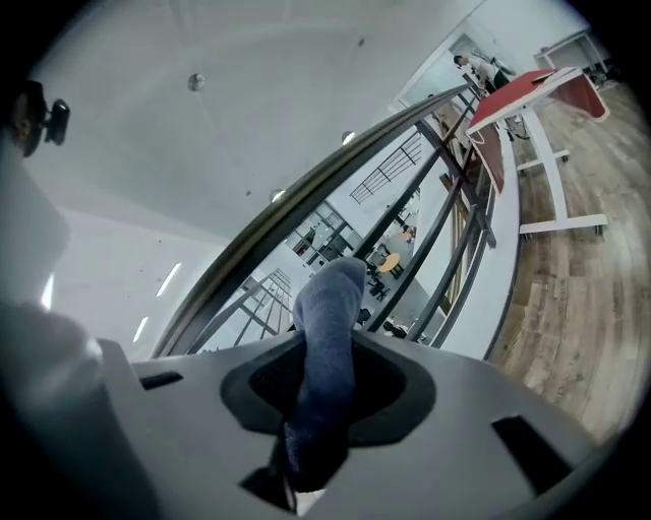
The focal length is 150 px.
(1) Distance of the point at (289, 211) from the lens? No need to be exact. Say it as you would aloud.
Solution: thirty-seven centimetres
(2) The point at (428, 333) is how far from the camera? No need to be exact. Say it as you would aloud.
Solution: three hundred twenty centimetres
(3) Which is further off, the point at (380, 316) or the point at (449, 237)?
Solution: the point at (449, 237)
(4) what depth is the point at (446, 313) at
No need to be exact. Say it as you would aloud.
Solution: two hundred fifty-three centimetres
